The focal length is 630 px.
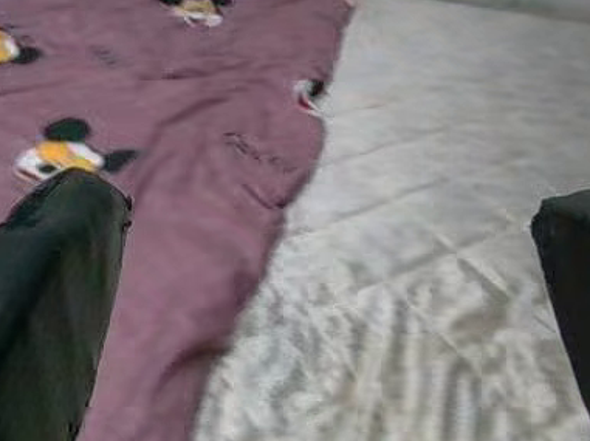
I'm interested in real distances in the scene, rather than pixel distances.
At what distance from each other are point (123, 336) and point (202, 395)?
77 mm

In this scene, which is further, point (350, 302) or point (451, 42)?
point (451, 42)

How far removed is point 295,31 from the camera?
99.4 centimetres

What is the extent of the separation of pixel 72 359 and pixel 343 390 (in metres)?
0.449

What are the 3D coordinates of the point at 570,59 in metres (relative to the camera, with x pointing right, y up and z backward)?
(0.464, 0.272, -1.056)

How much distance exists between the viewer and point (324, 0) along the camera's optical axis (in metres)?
1.105

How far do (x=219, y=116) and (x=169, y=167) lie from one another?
12.3cm

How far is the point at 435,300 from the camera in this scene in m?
0.592

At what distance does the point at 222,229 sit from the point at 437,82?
19.18 inches

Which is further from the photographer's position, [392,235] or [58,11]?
[58,11]

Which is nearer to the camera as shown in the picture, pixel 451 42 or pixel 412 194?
pixel 412 194

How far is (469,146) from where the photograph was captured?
812 mm

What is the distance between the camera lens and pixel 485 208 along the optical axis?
0.711 metres

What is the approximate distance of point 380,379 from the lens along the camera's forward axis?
51.8 cm

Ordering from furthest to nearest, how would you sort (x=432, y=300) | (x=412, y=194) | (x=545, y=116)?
(x=545, y=116), (x=412, y=194), (x=432, y=300)

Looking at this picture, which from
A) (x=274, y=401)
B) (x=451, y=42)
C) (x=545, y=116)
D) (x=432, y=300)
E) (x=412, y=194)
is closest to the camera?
(x=274, y=401)

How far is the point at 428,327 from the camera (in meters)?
0.566

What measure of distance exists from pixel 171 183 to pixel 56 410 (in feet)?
1.980

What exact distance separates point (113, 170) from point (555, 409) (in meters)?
0.480

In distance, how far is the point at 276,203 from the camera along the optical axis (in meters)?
0.664

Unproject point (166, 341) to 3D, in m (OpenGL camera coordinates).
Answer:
(-0.099, -0.092, -0.488)

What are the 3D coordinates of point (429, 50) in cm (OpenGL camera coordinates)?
(22.2, 28.2, -103.3)

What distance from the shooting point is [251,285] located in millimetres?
573
